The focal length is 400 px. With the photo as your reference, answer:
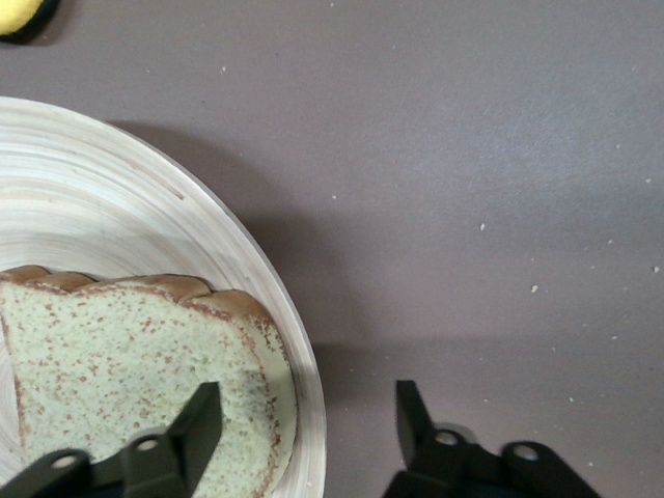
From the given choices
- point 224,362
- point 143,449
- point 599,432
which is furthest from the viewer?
point 599,432

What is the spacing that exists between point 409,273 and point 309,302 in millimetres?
54

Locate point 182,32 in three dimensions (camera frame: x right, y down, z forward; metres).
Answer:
(-0.077, -0.110, 0.200)

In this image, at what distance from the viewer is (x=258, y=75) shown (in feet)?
0.657

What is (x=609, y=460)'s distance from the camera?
21.2 centimetres

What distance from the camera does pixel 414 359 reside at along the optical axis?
0.212 m

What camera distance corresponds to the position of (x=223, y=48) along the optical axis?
200 mm

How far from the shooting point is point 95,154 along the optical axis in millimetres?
173

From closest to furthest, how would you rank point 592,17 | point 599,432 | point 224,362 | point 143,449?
point 143,449 < point 224,362 < point 592,17 < point 599,432

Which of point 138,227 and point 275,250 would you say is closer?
point 138,227

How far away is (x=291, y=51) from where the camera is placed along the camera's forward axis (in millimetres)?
198

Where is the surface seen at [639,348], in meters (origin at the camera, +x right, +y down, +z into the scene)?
(0.156, 0.050, 0.204)

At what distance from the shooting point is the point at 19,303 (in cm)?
17.2

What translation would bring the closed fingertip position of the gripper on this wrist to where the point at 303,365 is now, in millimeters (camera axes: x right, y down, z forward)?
(-2, -11, 5)

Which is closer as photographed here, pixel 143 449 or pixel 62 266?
pixel 143 449

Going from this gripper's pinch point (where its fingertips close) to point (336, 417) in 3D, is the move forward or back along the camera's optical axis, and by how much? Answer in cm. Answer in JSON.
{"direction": "forward", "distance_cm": 5.5}

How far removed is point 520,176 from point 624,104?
0.191ft

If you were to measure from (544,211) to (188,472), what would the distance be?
0.189 meters

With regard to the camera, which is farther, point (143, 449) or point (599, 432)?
point (599, 432)

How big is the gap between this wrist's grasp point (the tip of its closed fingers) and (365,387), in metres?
0.060

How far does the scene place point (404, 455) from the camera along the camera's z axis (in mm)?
135

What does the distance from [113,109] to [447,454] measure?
21.8 centimetres

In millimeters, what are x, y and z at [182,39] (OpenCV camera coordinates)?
(-77, -106, 201)

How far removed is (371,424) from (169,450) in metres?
0.133

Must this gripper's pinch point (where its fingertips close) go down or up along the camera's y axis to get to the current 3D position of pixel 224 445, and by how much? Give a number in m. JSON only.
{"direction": "down", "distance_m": 0.024}

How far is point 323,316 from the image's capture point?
0.212 m

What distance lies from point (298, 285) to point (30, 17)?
0.191m
